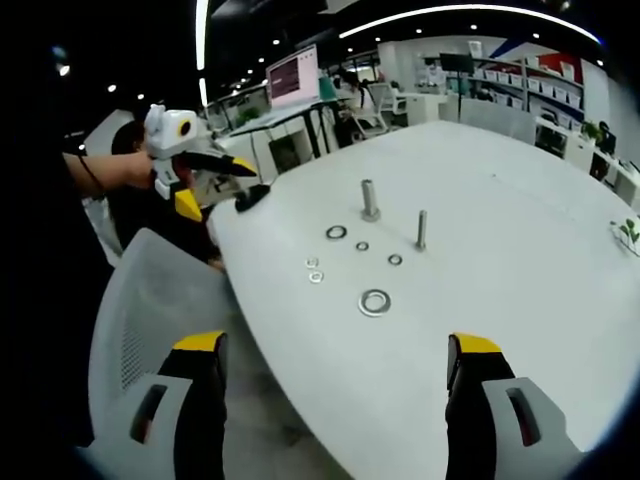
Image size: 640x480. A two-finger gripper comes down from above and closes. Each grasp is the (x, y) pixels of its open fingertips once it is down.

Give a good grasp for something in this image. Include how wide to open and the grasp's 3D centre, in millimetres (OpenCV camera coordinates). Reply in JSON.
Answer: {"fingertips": [[351, 199], [386, 198]], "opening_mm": 56, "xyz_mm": [65, -72, 325]}

